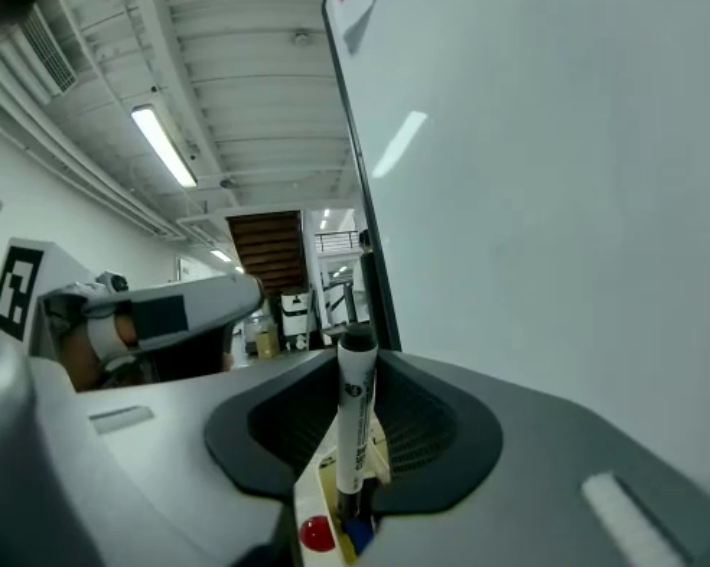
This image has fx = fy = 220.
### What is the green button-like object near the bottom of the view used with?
There is no green one there; the round, button-like object near the bottom is red.

### Looking at this photo, what's the depth of pixel 195,147? Use a full sentence.
Measured from the camera, pixel 195,147 is 1.40 metres away.

### Say the depth of pixel 323,117. Use a full sentence.
Measured from the camera, pixel 323,117 is 1.49 metres away.

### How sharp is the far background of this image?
Somewhat soft and blurry

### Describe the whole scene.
A gripper with dark, ridged fingers holds a white marker with dark ends in front of a large whiteboard. Another robot arm is on the left, and below the marker is a pale container with a red round object and some yellow and blue parts. Behind them is an indoor space with white walls, a beamed white ceiling, bright light fixtures and a brown staircase.

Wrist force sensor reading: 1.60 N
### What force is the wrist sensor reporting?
1.60 N

### Order pixel 264,104 and pixel 296,123 by distance to the camera: which is closest? Use a full sentence.
Between pixel 264,104 and pixel 296,123, the lens is nearest to pixel 264,104.

### The black cap near 357,338 or pixel 215,106: which one is farther away from the camera? Use a full sentence.
Comparing pixel 215,106 and the black cap near 357,338, the more distant object is pixel 215,106.

